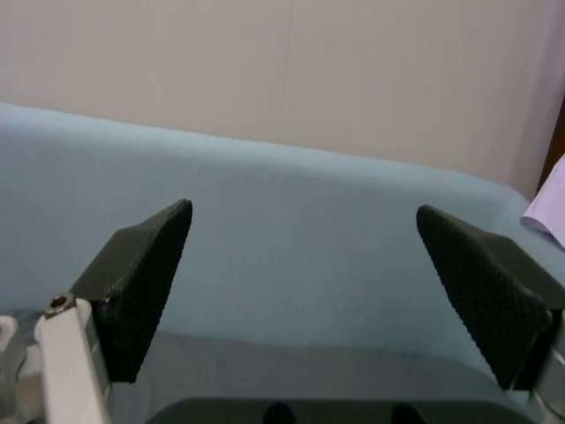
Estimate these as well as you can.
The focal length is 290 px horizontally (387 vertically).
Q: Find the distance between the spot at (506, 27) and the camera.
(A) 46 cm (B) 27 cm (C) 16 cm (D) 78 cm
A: A
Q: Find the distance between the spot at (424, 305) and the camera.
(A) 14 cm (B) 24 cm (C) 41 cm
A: C
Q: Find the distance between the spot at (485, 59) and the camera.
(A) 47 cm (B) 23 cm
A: A
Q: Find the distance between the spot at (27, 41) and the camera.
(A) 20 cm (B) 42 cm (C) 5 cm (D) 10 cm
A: B
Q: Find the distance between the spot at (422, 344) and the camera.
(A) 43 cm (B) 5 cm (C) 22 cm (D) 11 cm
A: A
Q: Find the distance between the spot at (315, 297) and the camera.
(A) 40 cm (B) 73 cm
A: A
